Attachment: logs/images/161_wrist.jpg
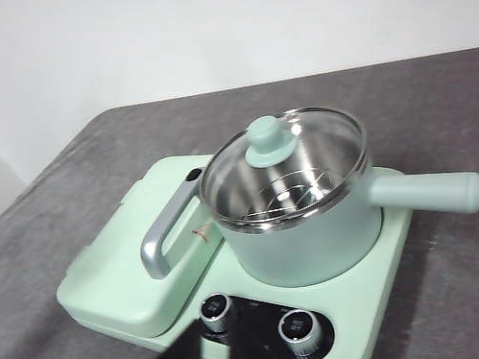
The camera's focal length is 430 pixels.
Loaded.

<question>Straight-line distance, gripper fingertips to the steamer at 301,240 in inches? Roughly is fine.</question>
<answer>10</answer>
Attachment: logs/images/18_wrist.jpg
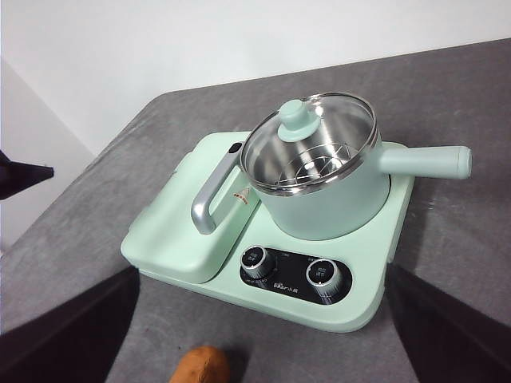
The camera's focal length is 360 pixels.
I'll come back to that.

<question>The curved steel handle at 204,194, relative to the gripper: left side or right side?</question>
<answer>left</answer>
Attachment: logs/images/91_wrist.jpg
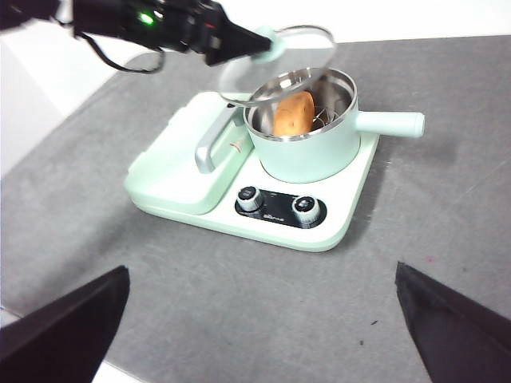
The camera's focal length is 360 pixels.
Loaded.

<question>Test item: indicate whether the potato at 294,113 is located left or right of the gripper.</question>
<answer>right</answer>
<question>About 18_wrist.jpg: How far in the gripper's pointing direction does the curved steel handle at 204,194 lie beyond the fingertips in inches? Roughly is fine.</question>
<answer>12</answer>
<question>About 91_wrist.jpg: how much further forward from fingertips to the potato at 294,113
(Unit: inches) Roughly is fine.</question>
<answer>15</answer>
